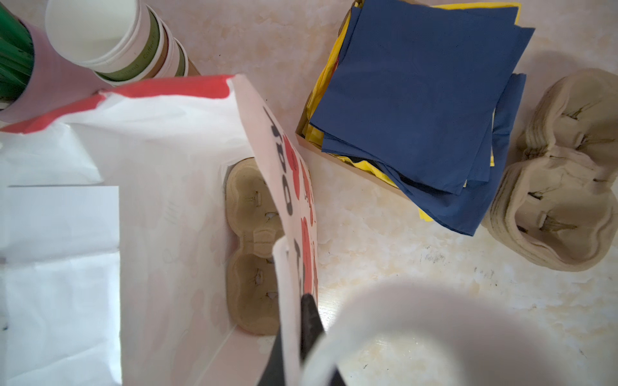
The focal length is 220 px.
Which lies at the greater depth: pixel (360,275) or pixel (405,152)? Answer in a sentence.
In terms of distance to the camera, between pixel (360,275) and pixel (405,152) the larger belongs to pixel (360,275).

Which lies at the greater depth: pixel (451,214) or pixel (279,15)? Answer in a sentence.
In terms of distance to the camera, between pixel (451,214) and pixel (279,15) the larger belongs to pixel (279,15).

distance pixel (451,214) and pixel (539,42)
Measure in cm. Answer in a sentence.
From pixel (451,214) to pixel (539,42) it is 29.8 cm.

